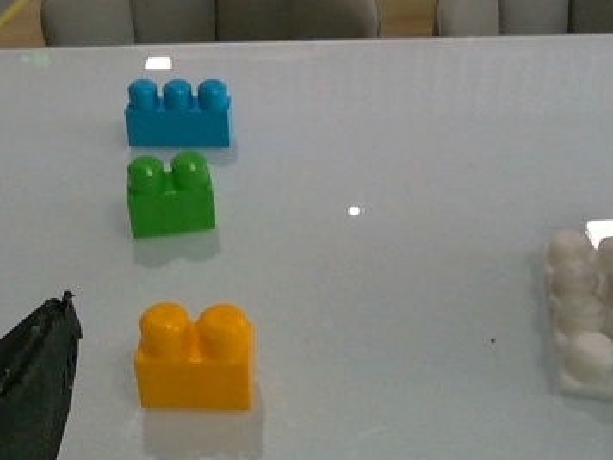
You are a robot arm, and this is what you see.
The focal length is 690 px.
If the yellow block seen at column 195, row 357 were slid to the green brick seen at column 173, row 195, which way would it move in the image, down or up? up
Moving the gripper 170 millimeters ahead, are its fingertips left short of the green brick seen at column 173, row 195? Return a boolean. true
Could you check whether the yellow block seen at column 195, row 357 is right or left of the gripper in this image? left
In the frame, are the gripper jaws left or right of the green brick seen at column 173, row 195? right
